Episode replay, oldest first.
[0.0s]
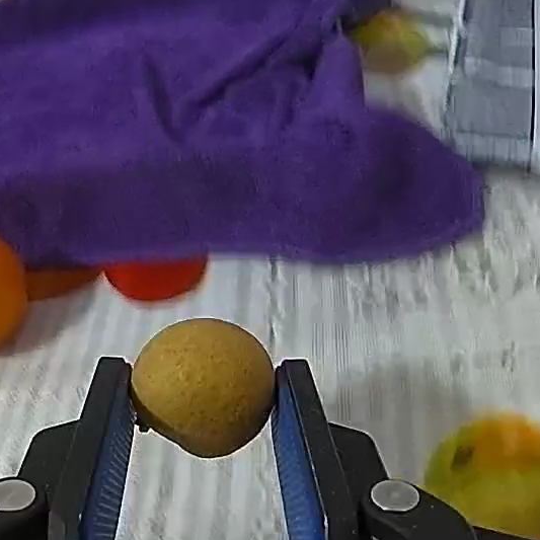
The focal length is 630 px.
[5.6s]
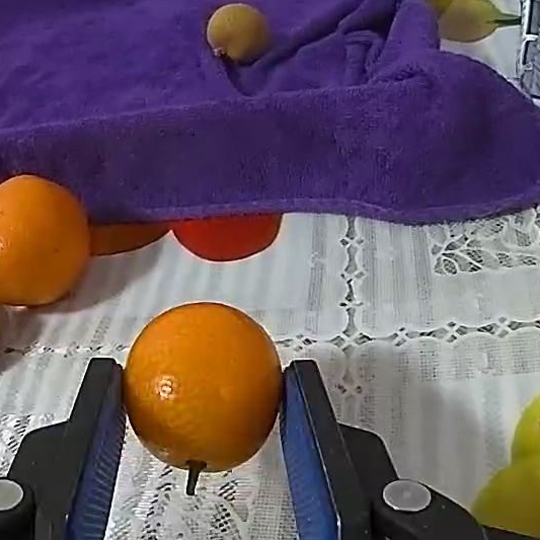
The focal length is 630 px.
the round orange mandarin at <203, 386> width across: 3.0 cm
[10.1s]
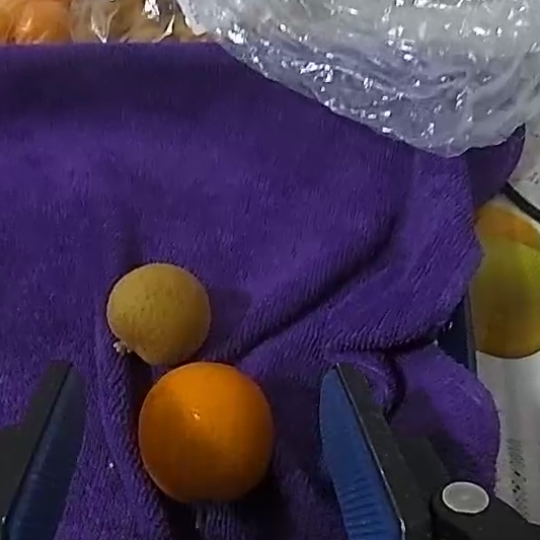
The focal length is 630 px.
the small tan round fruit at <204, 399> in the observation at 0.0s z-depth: 10.6 cm
